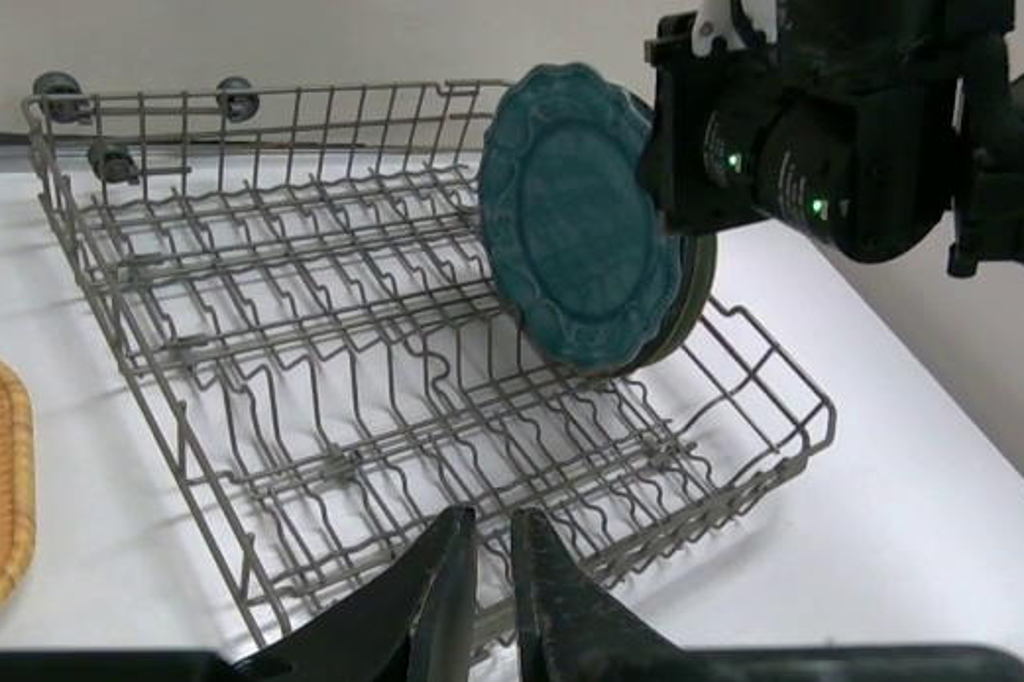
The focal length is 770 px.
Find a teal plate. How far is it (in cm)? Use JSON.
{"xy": [578, 219], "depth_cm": 53.9}
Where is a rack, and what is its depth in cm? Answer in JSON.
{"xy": [378, 386], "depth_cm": 55.6}
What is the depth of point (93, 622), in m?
0.398
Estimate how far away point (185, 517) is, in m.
0.448
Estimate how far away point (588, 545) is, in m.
0.527
